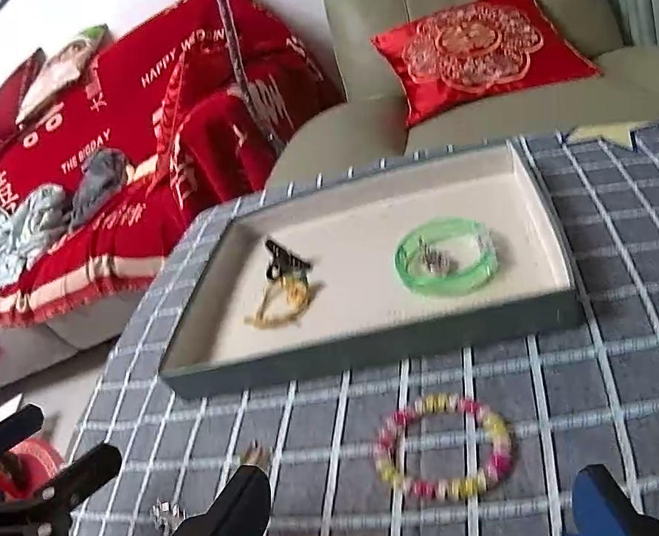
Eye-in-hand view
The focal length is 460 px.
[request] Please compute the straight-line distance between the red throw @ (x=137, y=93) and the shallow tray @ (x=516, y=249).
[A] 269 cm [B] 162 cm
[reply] B
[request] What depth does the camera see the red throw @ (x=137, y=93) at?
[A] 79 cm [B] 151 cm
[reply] B
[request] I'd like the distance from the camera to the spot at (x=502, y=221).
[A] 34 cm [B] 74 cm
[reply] A
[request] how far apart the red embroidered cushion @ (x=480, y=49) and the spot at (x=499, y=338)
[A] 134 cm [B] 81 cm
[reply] B
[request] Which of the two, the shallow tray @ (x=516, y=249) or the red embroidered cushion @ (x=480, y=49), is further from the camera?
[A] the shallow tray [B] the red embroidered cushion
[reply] B
